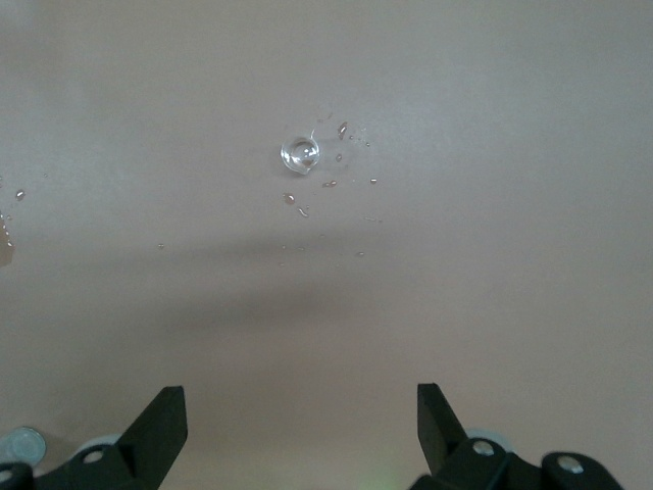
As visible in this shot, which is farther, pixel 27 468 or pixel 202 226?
pixel 202 226

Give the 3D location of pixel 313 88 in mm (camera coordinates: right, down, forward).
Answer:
(-22, -228, 568)

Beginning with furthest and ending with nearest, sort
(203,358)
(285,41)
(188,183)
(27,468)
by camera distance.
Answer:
(203,358) → (188,183) → (285,41) → (27,468)

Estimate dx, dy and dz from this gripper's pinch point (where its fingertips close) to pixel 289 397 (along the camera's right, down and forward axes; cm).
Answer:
(-5.5, 19.0, 48.8)

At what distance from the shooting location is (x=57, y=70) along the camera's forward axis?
57.9 centimetres

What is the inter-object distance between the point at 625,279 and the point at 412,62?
17.87 inches

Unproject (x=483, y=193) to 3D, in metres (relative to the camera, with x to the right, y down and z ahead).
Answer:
(0.228, -0.079, 0.581)

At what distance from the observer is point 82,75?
578mm

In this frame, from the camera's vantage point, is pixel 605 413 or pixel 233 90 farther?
pixel 605 413

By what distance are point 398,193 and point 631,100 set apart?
34.6 cm

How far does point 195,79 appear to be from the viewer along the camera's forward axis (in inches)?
22.54

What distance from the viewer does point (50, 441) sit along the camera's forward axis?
0.69 metres

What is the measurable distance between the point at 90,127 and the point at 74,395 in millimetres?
449

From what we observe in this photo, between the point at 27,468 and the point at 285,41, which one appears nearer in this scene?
the point at 27,468

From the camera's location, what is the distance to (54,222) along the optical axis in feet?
2.03

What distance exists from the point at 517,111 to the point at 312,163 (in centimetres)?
30.3

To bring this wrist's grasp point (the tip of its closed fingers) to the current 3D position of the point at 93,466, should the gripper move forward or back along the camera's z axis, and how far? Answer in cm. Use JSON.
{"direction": "back", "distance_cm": 6.4}

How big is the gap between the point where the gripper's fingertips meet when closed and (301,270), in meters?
0.45

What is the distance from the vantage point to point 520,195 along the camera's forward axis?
1.900 ft

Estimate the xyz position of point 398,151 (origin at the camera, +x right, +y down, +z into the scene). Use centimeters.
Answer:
(10.2, -13.9, 57.8)

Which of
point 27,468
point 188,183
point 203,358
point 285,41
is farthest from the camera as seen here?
point 203,358

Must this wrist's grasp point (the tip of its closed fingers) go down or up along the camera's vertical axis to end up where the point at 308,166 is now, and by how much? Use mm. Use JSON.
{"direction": "up", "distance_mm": 178}

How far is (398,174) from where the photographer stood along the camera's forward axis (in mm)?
583

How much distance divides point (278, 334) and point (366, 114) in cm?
36.4

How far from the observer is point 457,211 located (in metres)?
0.59

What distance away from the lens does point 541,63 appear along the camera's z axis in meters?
0.55

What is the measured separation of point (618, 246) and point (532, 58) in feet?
1.00
